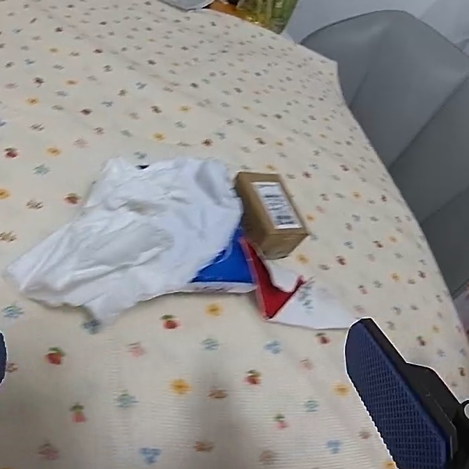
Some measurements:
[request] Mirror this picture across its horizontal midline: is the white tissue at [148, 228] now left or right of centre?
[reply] Left
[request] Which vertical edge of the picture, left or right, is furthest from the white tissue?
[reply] Right
